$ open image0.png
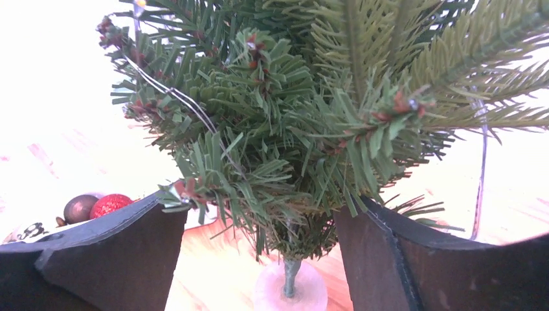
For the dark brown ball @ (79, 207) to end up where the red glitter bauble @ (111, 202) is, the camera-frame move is 5.0 cm right, 0.8 cm up and 0.7 cm back.
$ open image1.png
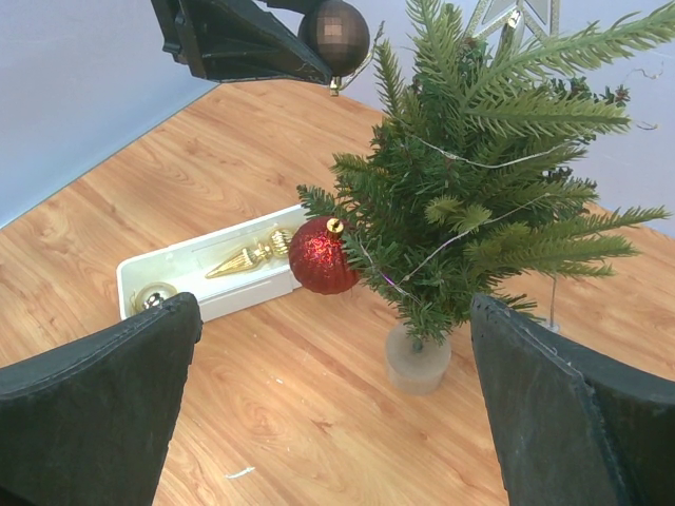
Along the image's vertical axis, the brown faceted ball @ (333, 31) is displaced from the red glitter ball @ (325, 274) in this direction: up.
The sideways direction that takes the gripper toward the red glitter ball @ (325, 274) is left.
